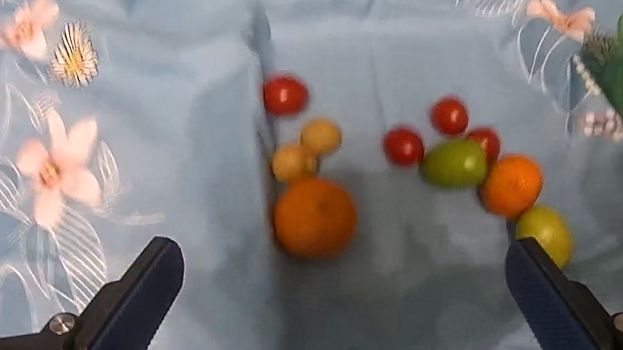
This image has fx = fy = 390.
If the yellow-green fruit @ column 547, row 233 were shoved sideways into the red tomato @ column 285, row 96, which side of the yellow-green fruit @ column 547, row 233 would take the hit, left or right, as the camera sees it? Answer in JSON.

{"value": "left"}

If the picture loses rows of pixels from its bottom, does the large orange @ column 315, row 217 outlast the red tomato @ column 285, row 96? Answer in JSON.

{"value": "no"}

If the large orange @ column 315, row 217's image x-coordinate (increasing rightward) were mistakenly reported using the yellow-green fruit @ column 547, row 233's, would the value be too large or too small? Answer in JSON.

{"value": "too large"}

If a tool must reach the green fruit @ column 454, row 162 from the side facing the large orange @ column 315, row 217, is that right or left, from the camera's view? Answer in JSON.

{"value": "left"}

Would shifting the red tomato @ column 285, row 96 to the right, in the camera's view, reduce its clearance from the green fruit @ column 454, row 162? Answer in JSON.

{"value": "yes"}

